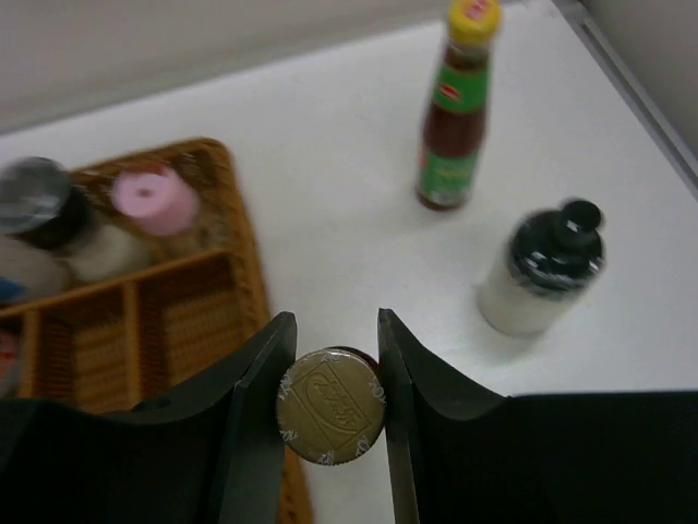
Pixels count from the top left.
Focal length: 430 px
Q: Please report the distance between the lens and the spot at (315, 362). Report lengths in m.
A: 0.104m.
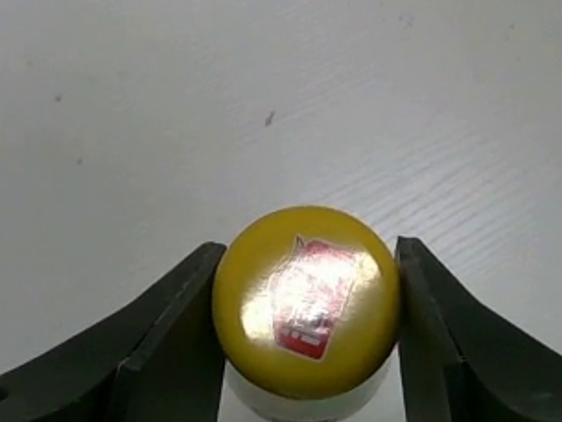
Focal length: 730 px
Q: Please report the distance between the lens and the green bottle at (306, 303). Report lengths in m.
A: 0.121m.
